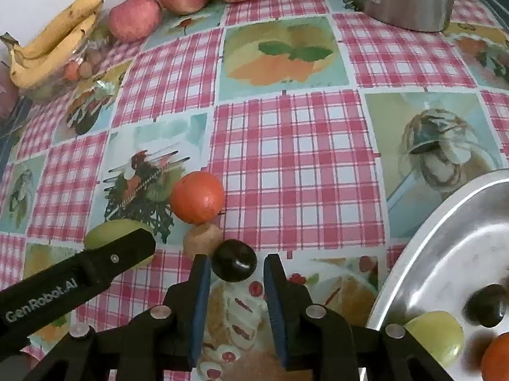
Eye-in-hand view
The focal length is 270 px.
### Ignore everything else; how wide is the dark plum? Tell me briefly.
0.026 meters or so.

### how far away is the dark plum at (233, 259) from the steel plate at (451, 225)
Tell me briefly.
~0.130 meters

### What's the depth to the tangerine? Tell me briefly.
Approximately 0.163 meters.

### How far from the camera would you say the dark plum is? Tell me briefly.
Somewhere near 0.151 meters.

